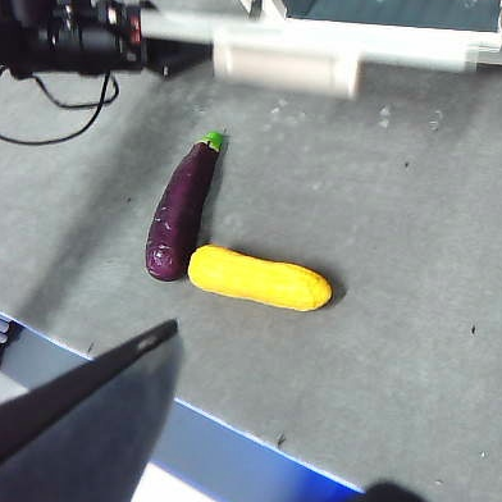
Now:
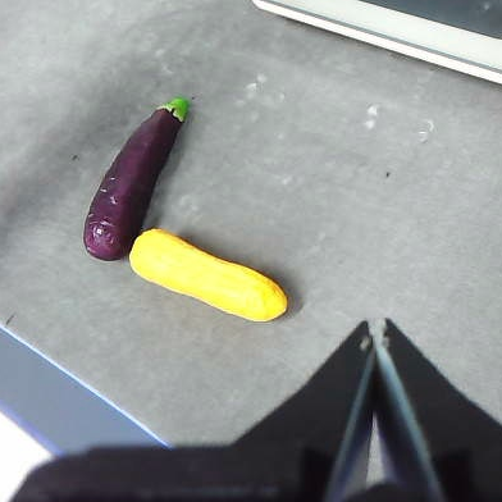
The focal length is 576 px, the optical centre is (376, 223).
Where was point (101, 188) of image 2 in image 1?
[156, 218]
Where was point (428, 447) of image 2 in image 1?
on the gripper
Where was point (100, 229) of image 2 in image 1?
[159, 253]
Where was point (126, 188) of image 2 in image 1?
[177, 215]
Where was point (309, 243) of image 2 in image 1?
[344, 237]
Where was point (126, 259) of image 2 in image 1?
[185, 276]
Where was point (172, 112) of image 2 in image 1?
[208, 144]
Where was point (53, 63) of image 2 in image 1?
[99, 123]
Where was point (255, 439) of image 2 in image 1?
on the gripper
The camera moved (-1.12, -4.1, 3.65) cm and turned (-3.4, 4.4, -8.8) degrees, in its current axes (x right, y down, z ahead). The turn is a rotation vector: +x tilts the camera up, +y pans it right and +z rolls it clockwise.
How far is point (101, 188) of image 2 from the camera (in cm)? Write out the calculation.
In image 1: (156, 218)
Lens distortion: small
Corrected for the turn = (156, 218) rotated by (3.4, -4.4, 8.8) degrees = (109, 145)
Shift in y = 145 - 188 = -43 px
Pixels from centre = 145 - 223 = -78 px
Depth = (focal length * move down - pixels from centre * move ahead) / shift = (576 * (-4.1) - (-78) * 3.65) / (-43) = (-2361.6 - (-284.7)) / (-43) = -2076.9 / (-43) = 48.3 cm
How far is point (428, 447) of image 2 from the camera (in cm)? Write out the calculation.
In image 1: it moves with the camera, so can't triangulate
Depth by eye ≈ 7.9 cm
